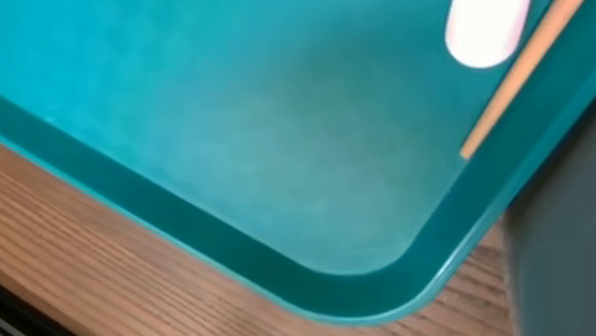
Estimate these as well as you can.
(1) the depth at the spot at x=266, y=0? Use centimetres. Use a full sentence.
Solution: The spot at x=266, y=0 lies at roughly 21.5 cm from the camera.
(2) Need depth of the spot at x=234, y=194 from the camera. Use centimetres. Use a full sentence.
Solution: As far as I can tell, the spot at x=234, y=194 is 25.6 cm from the camera.
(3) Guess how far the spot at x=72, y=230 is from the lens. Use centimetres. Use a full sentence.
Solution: From where the picture was taken, the spot at x=72, y=230 is about 30.1 cm away.
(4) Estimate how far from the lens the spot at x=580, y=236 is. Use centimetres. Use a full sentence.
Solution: Looking through the camera, the spot at x=580, y=236 is about 16.9 cm away.
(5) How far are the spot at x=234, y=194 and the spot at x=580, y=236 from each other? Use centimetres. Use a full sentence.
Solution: The distance separating the spot at x=234, y=194 and the spot at x=580, y=236 is roughly 13.5 cm.
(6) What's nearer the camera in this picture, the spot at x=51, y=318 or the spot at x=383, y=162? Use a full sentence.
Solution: Out of the spot at x=51, y=318 and the spot at x=383, y=162, closest to the camera is the spot at x=383, y=162.
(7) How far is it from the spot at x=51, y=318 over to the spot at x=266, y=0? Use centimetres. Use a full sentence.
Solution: The spot at x=266, y=0 lies at a distance from the spot at x=51, y=318 of about 24.0 cm.
